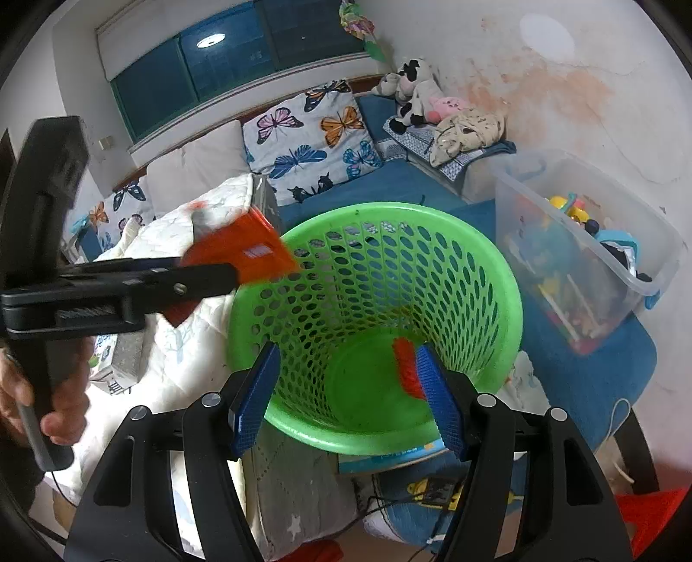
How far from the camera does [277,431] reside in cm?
20.1

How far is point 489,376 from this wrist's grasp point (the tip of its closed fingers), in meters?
0.11

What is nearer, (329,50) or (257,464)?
(257,464)

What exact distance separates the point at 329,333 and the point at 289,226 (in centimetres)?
68.1

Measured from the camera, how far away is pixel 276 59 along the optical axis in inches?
57.35

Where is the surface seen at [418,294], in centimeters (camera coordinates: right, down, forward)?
(10.1, 2.3, 37.6)

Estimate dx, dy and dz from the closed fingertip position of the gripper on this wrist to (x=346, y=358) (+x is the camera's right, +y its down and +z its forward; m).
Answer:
(-0.004, 0.095, 0.298)

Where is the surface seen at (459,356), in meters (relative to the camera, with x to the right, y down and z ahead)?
(0.142, 0.100, 0.311)

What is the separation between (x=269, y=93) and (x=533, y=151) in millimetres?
1781

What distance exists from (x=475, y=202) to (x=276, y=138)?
87.0 cm

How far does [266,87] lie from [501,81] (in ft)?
5.23

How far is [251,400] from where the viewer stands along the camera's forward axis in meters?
0.08

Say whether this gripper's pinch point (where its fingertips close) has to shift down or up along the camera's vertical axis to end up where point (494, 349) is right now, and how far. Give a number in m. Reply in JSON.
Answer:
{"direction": "down", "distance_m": 0.021}

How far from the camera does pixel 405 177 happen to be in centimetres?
106.5

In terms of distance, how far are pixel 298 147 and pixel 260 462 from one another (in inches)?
45.94

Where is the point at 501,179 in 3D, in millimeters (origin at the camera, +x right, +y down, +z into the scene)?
(306, -198, 440)

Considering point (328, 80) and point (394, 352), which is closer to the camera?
point (394, 352)

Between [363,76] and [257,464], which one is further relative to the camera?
[363,76]

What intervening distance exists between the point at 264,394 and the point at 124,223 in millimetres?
1544

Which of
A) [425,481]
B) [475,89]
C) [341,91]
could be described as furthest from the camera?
[341,91]

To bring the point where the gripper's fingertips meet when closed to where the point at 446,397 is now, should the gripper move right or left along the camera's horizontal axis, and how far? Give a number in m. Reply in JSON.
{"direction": "right", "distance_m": 0.034}

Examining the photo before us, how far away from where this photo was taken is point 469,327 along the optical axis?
0.923 feet

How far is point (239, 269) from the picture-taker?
0.16 m

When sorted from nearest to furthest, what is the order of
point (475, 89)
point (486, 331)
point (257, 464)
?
point (257, 464), point (486, 331), point (475, 89)

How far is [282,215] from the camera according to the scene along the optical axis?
1079mm

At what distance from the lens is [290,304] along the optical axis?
0.32m

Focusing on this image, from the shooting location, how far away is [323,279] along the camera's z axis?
14.15 inches
